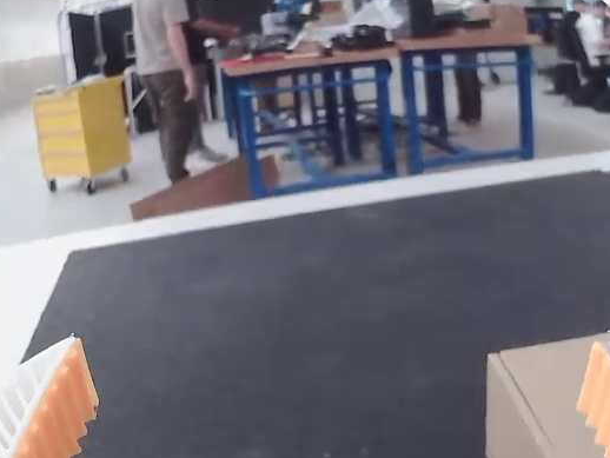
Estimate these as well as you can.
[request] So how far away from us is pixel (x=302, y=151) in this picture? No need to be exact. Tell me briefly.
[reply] About 4.1 meters.
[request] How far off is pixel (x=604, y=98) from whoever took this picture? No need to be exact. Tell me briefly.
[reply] About 5.7 meters from the camera.
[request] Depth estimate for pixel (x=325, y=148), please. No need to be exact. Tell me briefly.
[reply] I'd say 4.7 meters.
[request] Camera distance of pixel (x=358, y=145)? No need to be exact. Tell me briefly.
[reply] 4.6 meters.
